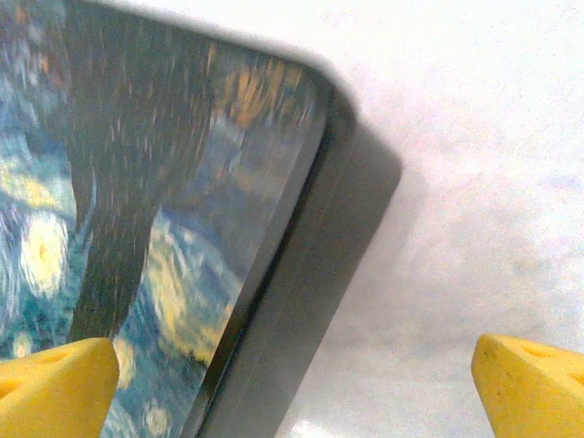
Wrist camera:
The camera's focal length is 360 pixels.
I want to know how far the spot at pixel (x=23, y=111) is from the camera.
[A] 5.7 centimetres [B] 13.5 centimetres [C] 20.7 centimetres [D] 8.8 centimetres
[B]

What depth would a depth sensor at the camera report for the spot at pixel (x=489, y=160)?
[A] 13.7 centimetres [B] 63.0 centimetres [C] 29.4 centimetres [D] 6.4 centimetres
[A]

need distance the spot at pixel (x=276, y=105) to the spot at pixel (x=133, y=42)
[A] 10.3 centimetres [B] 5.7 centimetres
[B]

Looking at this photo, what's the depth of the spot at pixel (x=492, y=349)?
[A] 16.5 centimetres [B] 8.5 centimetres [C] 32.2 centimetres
[B]

